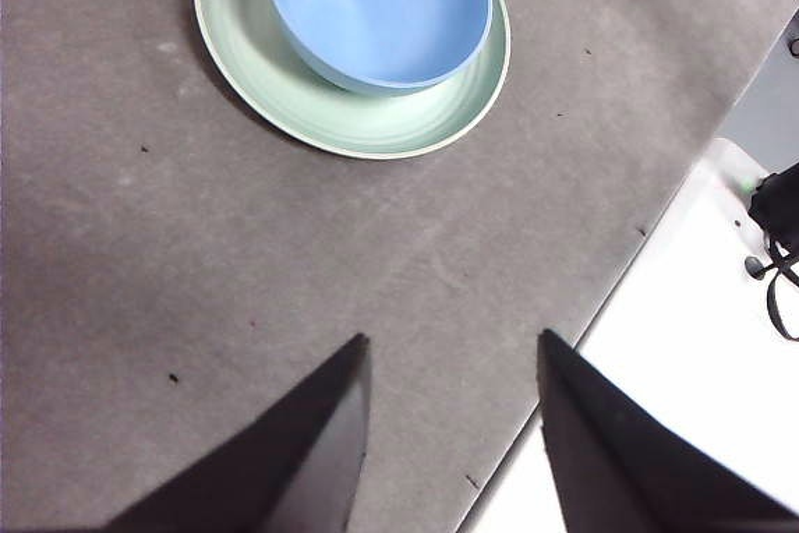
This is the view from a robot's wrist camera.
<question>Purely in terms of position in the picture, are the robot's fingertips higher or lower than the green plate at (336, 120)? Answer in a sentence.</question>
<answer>The robot's fingertips are lower in the picture.</answer>
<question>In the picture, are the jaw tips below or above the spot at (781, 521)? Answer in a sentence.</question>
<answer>The jaw tips appear above the spot at (781, 521) in the picture.</answer>
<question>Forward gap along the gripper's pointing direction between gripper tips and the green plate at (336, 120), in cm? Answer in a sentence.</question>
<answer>To be level with the green plate, the gripper must still advance 28.1 centimeters.</answer>
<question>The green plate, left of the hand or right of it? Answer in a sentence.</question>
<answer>To bring the tool in line with the green plate, nudge it left.</answer>
